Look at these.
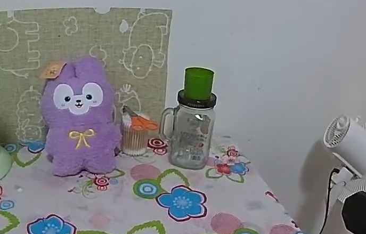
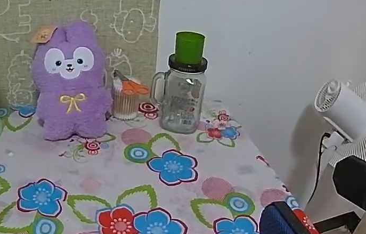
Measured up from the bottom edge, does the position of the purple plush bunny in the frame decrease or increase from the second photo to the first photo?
decrease

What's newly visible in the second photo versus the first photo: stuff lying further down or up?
down

